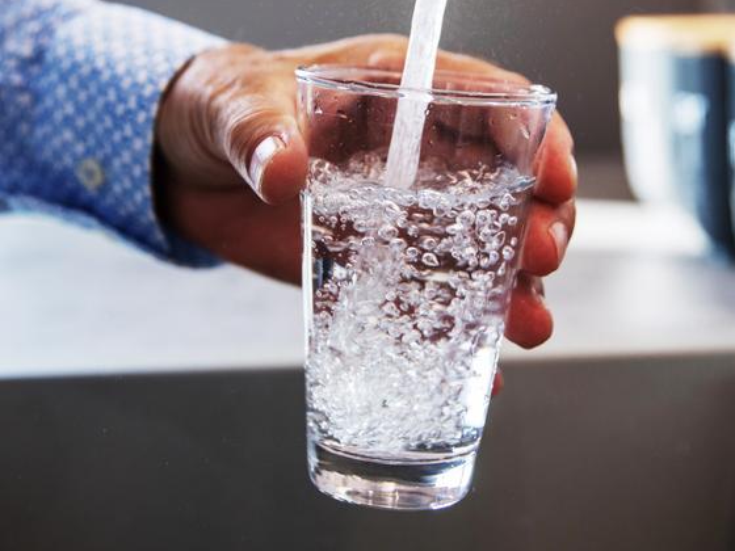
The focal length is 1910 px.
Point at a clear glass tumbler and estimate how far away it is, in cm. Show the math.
Position in the image: (407, 276)
Endpoints: (387, 508), (439, 75)
Size in the image = √((439 - 387)² + (508 - 75)²) = 436 px
Real size ≈ 13.2 cm
Distance from the camera = focal length · real size / size in the image = 1910 · 13.2 / 436 = 57.8 cm
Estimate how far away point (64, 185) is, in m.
0.788
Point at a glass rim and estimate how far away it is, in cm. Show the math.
Position in the image: (427, 95)
Endpoints: (295, 76), (555, 100)
Size in the image = √((555 - 295)² + (100 - 76)²) = 261 px
Real size ≈ 7.8 cm
Distance from the camera = focal length · real size / size in the image = 1910 · 7.8 / 261 = 57.1 cm
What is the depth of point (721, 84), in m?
1.231
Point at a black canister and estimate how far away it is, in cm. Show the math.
Position in the image: (691, 106)
Endpoints: (698, 15), (714, 248)
Size in the image = √((714 - 698)² + (248 - 15)²) = 234 px
Real size ≈ 15.6 cm
Distance from the camera = focal length · real size / size in the image = 1910 · 15.6 / 234 = 127.3 cm
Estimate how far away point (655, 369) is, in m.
0.791
